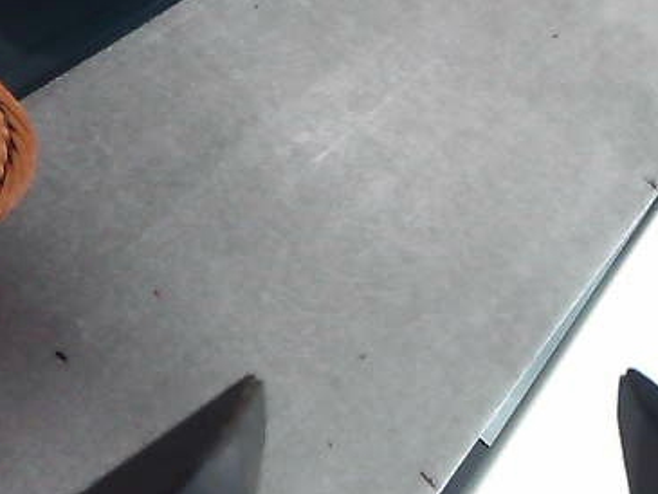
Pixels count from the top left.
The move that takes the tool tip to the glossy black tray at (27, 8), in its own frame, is 19 cm to the left, 2 cm up and 28 cm forward.
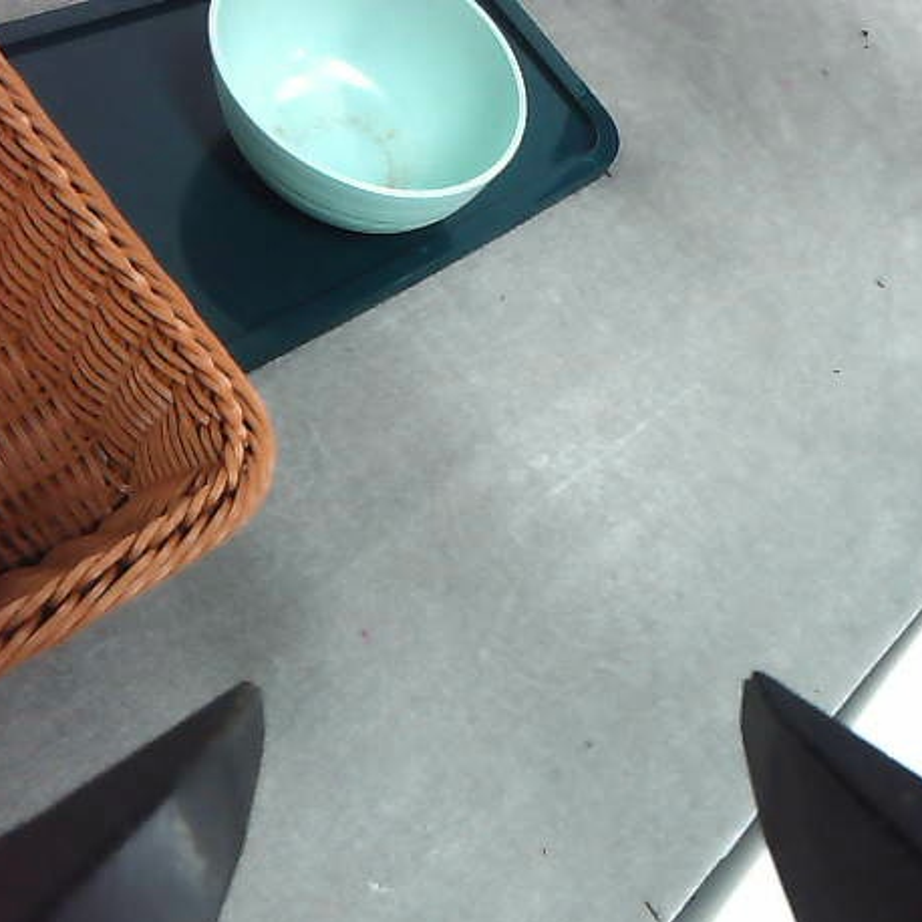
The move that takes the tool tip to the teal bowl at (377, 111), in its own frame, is 6 cm to the left, 8 cm up and 33 cm forward.
